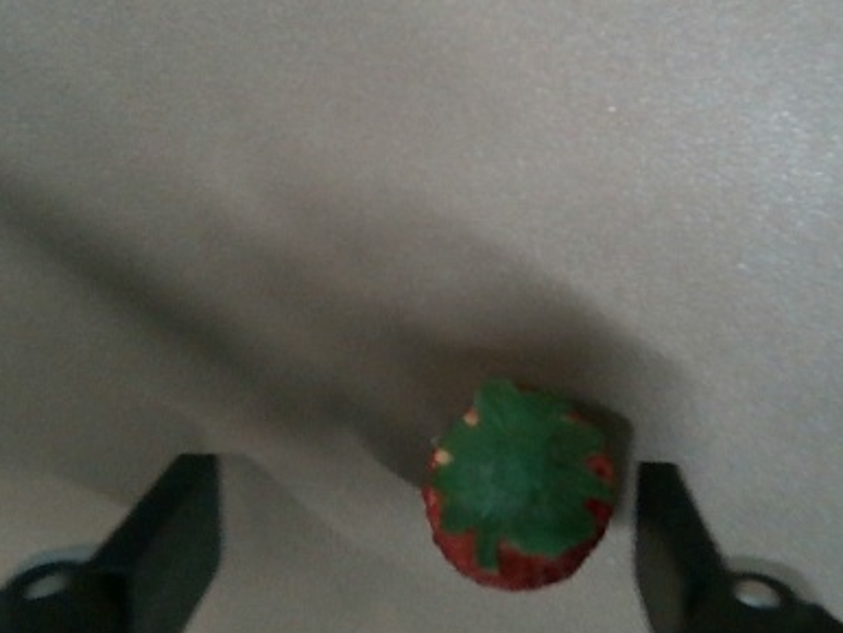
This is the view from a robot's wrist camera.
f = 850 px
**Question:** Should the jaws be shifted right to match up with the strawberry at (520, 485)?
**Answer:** Yes.

